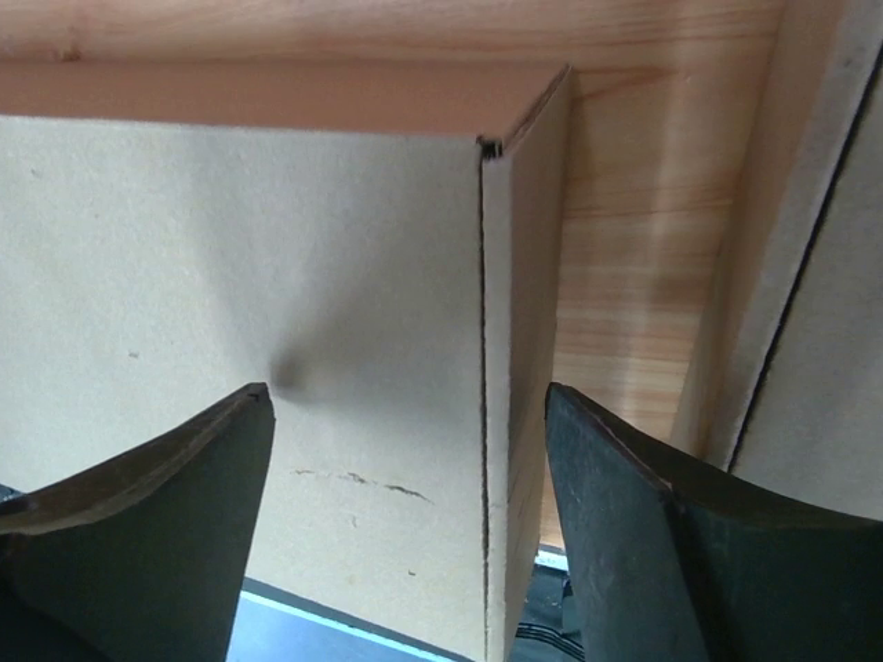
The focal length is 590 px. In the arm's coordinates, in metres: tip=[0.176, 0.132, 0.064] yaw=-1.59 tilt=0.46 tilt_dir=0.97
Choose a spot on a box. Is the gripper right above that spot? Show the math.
Box: at (135, 235)
Going straight down, the gripper lands at: (384, 399)
Gap right in the picture ≈ -0.062 m
Gap up in the picture ≈ 0.038 m
Picture right, in the arm's axes = (cos(yaw), sin(yaw)) = (cos(-1.59), sin(-1.59)) = (-0.019, -1.000)
Picture up, in the arm's axes = (-sin(yaw), cos(yaw)) = (1.000, -0.019)
Move = gap right × picture right + gap up × picture up = -0.062 × (-0.019, -1.000) + 0.038 × (1.000, -0.019) = (0.039, 0.061) m
Target = tip + move = (0.176, 0.132) + (0.039, 0.061) = (0.215, 0.193) m
Length of the move = √(0.039² + 0.061²) = 0.072 m
Lined up (within 0.02 m)? 0.072 ≥ 0.02, so no
